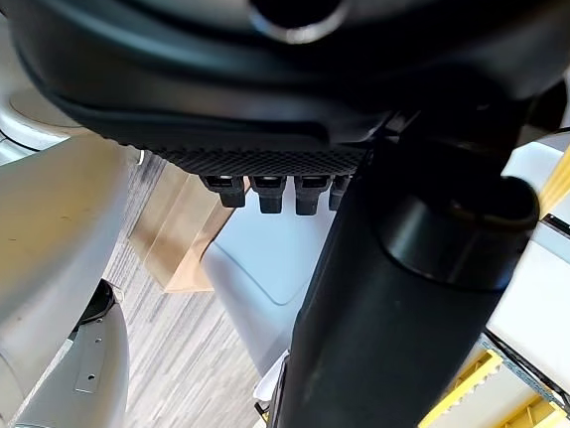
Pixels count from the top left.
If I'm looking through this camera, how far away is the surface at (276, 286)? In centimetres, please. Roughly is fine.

approx. 49 cm

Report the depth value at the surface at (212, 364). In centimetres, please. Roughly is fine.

approx. 137 cm

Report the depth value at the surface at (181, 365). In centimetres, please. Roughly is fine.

approx. 119 cm

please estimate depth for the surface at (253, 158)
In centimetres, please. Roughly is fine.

approx. 8 cm

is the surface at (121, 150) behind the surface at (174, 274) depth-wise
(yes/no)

no

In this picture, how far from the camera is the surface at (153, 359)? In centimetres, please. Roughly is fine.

approx. 104 cm

